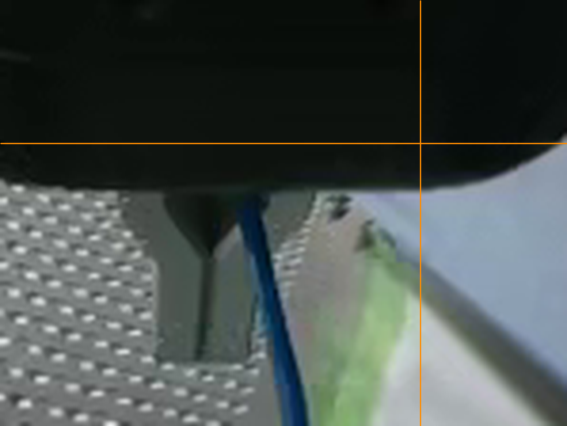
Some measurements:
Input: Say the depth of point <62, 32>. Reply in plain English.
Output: 7.9cm, roughly.
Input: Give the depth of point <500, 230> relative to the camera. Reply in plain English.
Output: Depth: 103.9cm.
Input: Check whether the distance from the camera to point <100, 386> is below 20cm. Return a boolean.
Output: False
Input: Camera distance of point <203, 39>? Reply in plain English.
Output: It's roughly 8.1cm from the lens.
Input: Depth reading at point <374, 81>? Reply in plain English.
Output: It's 8.6cm away.
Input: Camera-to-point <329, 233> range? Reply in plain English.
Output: 79.7cm.
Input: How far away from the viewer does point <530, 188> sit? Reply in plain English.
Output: Close to 115.0cm.
